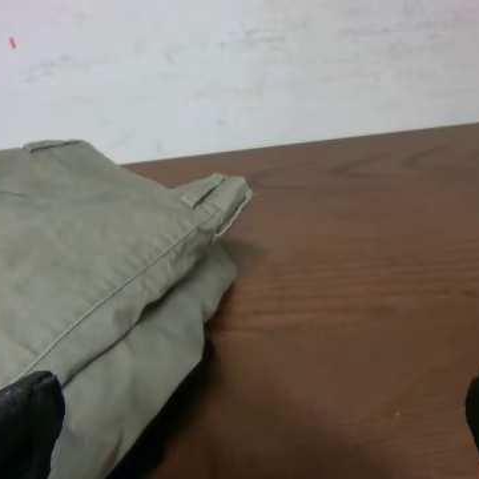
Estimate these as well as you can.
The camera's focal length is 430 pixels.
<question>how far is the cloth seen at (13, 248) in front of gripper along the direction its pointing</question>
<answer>12.1 cm</answer>
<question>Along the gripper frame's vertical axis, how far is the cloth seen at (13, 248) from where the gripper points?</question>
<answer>down: 2.7 cm</answer>
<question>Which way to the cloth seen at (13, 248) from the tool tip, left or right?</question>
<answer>left</answer>
